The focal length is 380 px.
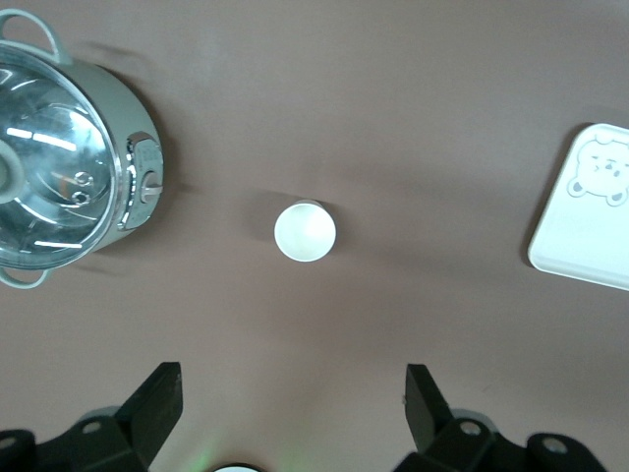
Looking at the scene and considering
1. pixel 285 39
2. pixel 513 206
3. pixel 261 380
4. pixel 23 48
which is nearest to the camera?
pixel 23 48

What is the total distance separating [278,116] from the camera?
52.3 centimetres

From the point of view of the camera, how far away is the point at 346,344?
62.6 cm

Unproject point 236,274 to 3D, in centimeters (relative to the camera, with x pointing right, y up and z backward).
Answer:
(-12.6, -5.3, -59.1)

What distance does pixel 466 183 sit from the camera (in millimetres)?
550

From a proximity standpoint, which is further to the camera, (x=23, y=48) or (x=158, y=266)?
(x=158, y=266)

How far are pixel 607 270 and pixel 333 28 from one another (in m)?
0.546

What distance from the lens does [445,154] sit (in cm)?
53.8

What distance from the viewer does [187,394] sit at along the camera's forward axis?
654mm

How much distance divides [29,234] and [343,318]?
1.468 ft

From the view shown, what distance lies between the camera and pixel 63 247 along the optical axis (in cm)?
46.3

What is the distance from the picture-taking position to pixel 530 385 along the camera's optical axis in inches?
25.59

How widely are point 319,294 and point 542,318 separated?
14.28 inches

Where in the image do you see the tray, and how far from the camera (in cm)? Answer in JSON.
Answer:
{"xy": [585, 221], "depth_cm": 56.3}

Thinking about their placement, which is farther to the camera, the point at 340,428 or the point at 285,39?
the point at 340,428

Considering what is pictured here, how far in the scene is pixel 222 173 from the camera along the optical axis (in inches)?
21.48

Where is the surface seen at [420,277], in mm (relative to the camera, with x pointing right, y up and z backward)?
(159, -58, -592)

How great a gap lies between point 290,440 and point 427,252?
417mm

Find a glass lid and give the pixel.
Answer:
(64,176)
